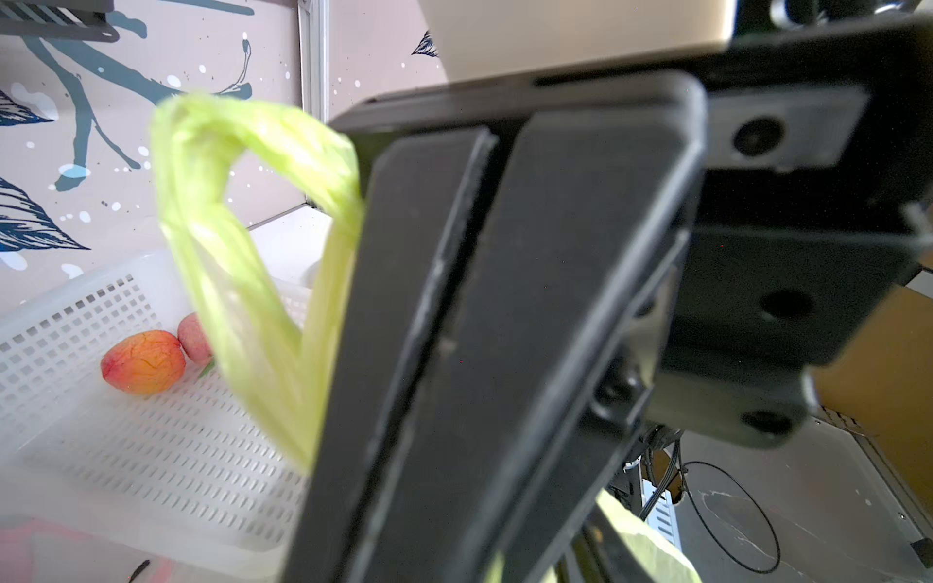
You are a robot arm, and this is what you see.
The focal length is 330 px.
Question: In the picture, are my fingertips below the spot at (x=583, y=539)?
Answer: Nope.

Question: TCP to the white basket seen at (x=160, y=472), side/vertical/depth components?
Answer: Left 30.5 centimetres, down 21.7 centimetres and forward 15.1 centimetres.

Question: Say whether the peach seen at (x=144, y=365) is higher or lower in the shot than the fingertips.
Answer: Higher.

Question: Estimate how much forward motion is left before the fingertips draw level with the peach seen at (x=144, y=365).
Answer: Roughly 21.4 centimetres.

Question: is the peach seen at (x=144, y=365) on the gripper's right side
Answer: Nope.

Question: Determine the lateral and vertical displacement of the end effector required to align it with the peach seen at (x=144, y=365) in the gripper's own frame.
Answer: Left 34.2 centimetres and down 14.2 centimetres.

